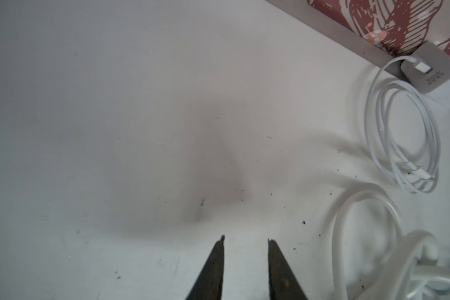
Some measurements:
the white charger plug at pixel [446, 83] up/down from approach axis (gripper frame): 2.7 inches up
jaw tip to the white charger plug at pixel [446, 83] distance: 8.5 inches
